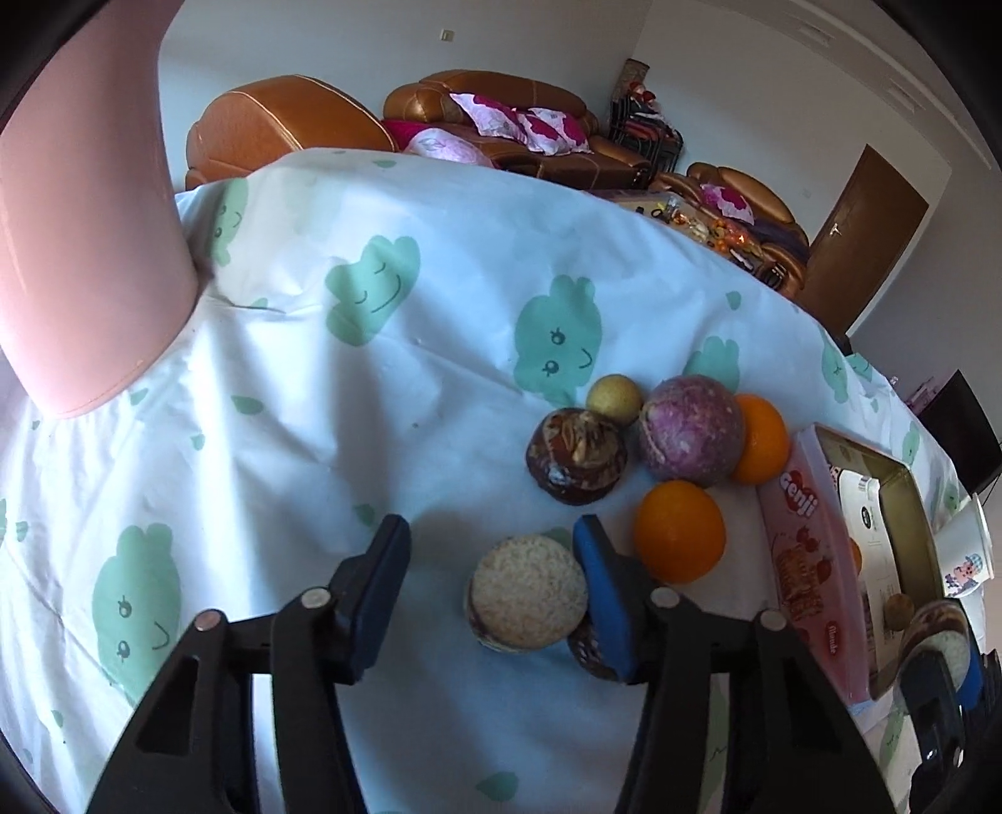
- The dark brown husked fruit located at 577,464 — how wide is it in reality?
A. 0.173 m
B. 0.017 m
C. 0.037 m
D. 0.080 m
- C
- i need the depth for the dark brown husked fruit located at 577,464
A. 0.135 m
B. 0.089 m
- A
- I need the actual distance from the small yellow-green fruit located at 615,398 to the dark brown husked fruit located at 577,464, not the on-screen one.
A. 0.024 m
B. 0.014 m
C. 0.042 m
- C
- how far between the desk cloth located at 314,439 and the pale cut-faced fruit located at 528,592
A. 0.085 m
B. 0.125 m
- A
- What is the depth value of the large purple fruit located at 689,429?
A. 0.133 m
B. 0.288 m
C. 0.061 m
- A
